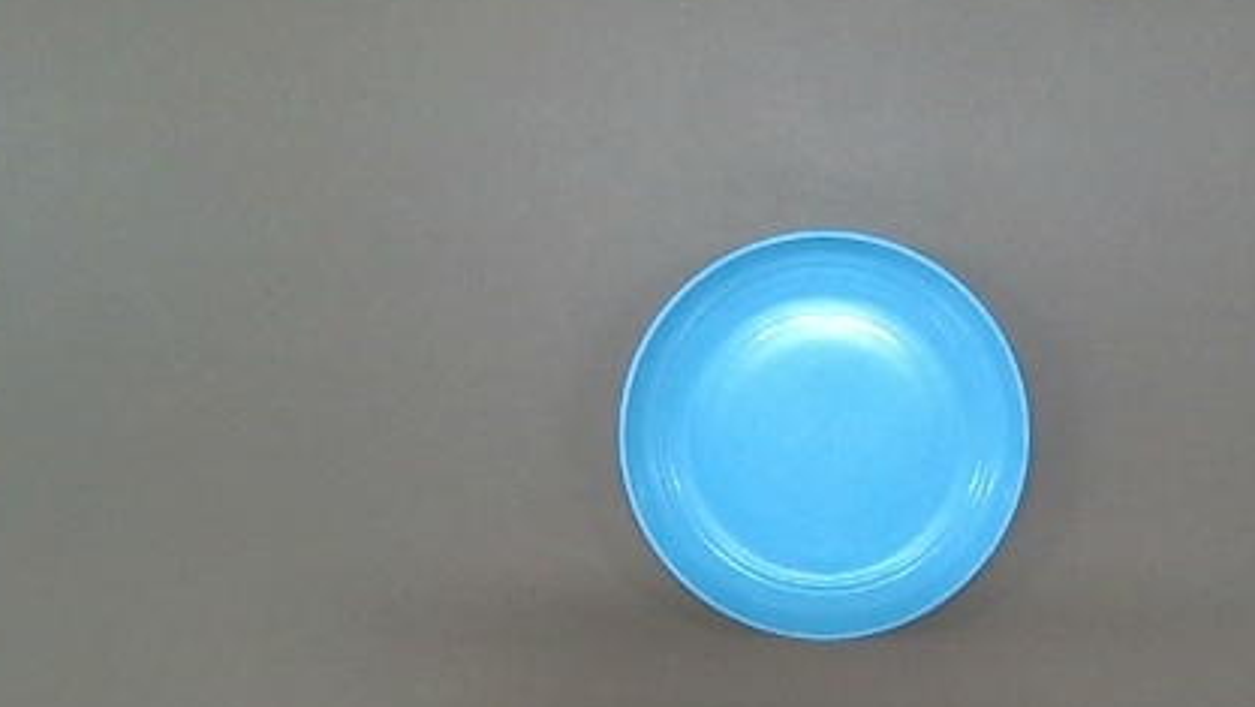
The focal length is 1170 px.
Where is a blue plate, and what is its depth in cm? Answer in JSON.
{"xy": [826, 416], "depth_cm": 57.9}
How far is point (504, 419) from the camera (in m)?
0.590
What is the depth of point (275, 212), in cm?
58.1
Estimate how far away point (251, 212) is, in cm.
58.1
